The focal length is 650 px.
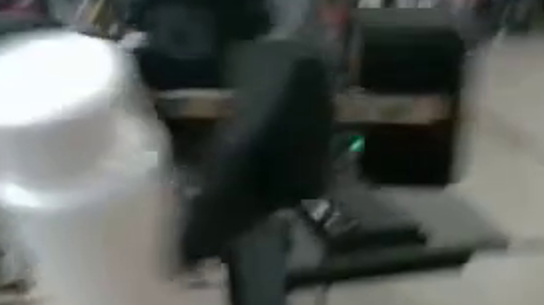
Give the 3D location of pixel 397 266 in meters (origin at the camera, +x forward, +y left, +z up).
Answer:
(0.966, -0.189, -0.172)

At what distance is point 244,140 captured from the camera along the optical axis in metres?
0.186

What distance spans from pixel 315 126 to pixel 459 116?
51mm

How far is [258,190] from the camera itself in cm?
19.1

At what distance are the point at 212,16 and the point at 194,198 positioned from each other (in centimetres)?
8.9

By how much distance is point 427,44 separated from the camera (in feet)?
0.705

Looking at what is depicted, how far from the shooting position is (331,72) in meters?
0.206

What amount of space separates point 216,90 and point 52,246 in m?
0.096

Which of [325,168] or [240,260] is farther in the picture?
[240,260]

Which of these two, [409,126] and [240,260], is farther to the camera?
[240,260]

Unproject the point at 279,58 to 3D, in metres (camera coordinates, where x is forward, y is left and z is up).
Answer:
(0.204, -0.002, 0.028)

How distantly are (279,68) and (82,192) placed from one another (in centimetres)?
7.4

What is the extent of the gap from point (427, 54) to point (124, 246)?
0.383 ft

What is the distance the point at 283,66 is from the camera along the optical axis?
20.2cm

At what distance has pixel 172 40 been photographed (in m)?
0.241

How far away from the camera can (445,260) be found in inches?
38.48

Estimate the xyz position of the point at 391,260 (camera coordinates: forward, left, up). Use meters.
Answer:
(0.964, -0.179, -0.163)

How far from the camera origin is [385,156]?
0.232 metres

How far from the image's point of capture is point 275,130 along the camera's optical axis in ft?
0.642

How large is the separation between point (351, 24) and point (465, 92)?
0.144 feet
